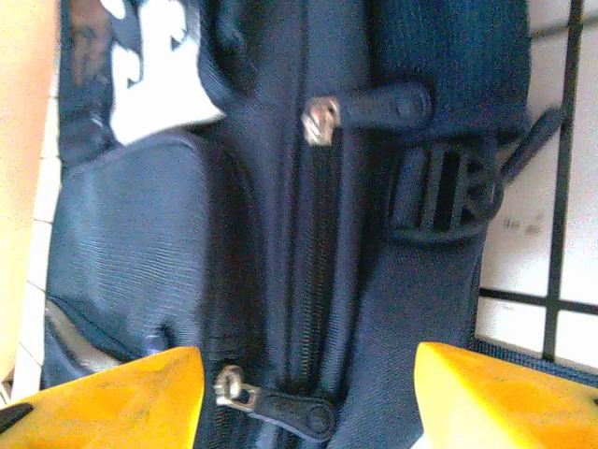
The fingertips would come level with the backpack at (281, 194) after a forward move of 50 mm.
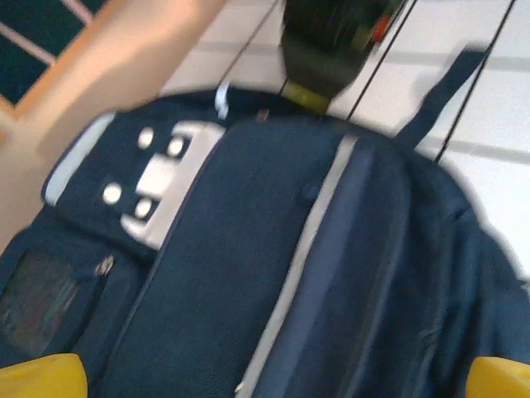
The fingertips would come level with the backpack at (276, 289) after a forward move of 125 mm.
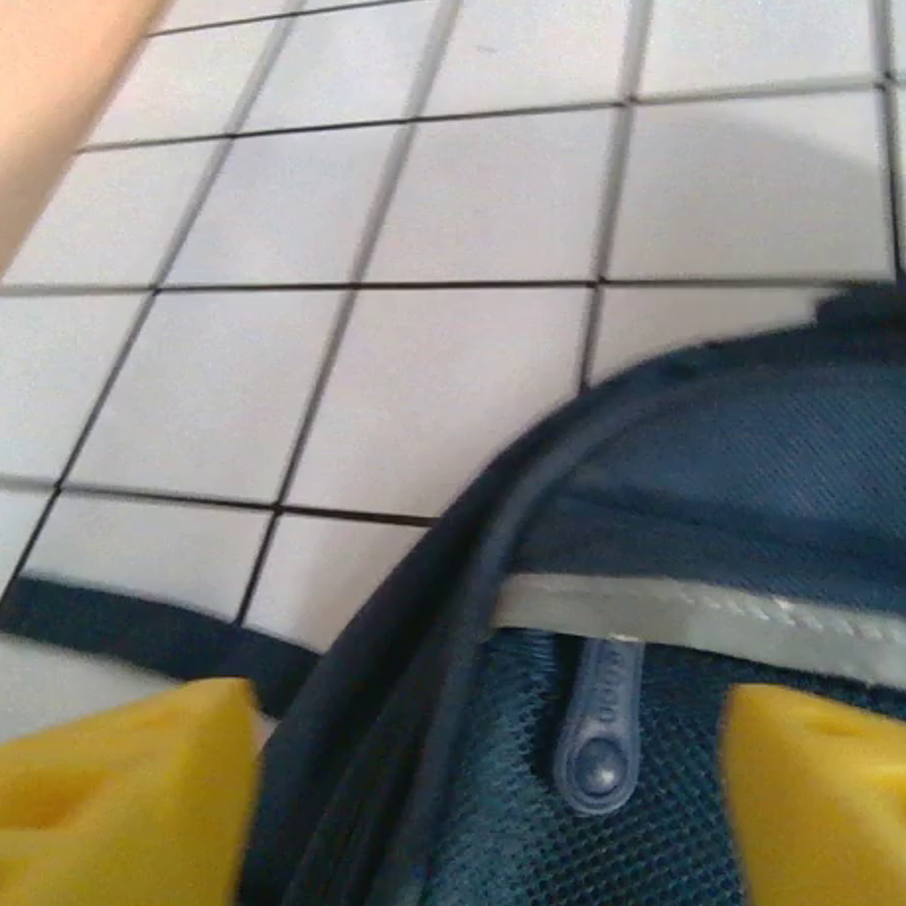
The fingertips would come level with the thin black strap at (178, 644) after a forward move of 130 mm.
